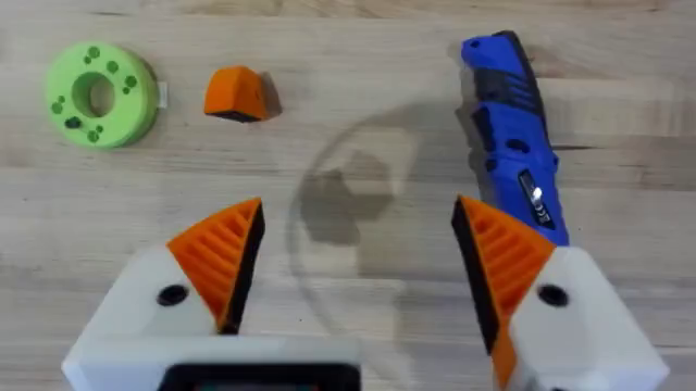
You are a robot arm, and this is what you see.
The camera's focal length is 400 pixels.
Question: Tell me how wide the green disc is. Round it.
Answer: ~4in.

